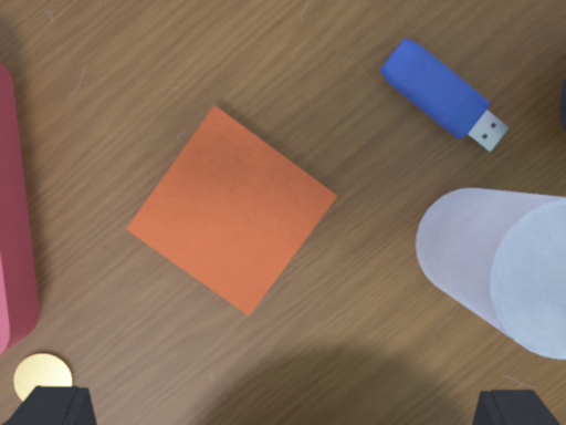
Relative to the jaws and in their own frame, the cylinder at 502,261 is 2.3 inches to the right, 0.5 inches up and 1.5 inches forward.
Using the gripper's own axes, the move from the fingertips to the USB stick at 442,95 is 2.3 inches to the right, 1.3 inches up and 4.7 inches forward.
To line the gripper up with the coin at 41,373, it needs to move 3.8 inches to the left.
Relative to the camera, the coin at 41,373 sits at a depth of 8.6 inches.
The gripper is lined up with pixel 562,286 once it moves 2.9 inches to the right and 0.2 inches up.
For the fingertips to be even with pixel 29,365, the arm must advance 3.0 inches.
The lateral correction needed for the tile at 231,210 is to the left.
